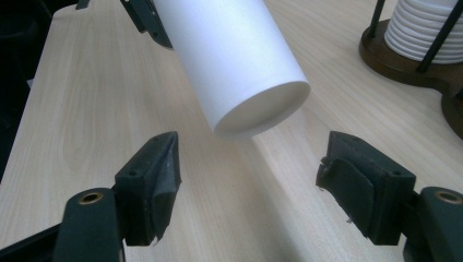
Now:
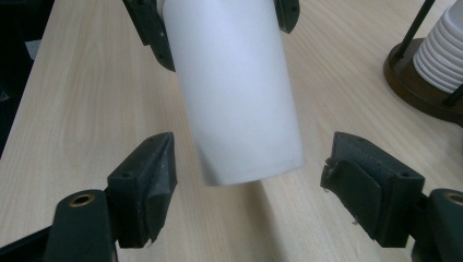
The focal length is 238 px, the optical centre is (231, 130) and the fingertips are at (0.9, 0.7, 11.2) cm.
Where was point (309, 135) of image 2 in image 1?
[295, 116]
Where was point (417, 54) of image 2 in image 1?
[387, 31]
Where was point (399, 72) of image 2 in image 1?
[373, 50]
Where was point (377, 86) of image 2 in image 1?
[354, 66]
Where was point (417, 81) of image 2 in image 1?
[391, 55]
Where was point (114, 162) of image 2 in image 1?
[112, 163]
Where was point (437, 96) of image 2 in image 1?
[410, 65]
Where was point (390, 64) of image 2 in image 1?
[364, 45]
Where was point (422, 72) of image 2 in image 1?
[393, 46]
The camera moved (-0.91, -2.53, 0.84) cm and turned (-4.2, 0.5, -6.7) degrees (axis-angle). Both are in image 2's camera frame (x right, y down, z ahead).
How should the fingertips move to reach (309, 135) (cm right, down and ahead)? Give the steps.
In image 1: (295, 116)
Lens distortion: small
Corrected for the turn = (295, 116) rotated by (4.2, -0.5, 6.7) degrees = (295, 106)
Parallax in y = 106 - 135 = -29 px
Pixels from centre = 106 - 130 = -24 px
Depth = (focal length · move down - pixels from centre · move ahead) / parallax = (238 · (-2.53) - (-24) · 0.84) / (-29) = (-602.14 - (-20.16)) / (-29) = -581.98 / (-29) = 20.1 cm
Right of the camera = (x - centre x) · depth / focal length = (309 - 231) · 20.1 / 238 = 6.6 cm
Down from the camera = (y - centre y) · depth / focal length = (135 - 130) · 20.1 / 238 = 0.4 cm
From the fingertips = (right, down, depth) - fingertips = (6.6, 0.4, 20.1) - (0.9, 0.7, 11.2) = (5.7, -0.3, 8.9) cm
Would closing now pinch that exact spot? no
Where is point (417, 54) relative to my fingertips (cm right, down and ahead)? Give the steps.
In image 1: (387, 31)
Lens distortion: small
Corrected for the turn = (387, 31) rotated by (4.2, -0.5, 6.7) degrees = (401, 30)
Parallax in y = 30 - 54 = -24 px
Pixels from centre = 30 - 130 = -100 px
Depth = (focal length · move down - pixels from centre · move ahead) / parallax = (238 · (-2.53) - (-100) · 0.84) / (-24) = (-602.14 - (-84)) / (-24) = -518.14 / (-24) = 21.6 cm
Right of the camera ≈ 17.1 cm
Down from the camera ≈ -7.1 cm
From the fingertips = (right, down, depth) - fingertips = (17.1, -7.1, 21.6) - (0.9, 0.7, 11.2) = (16.2, -7.8, 10.4) cm
Would closing now pinch that exact spot? no
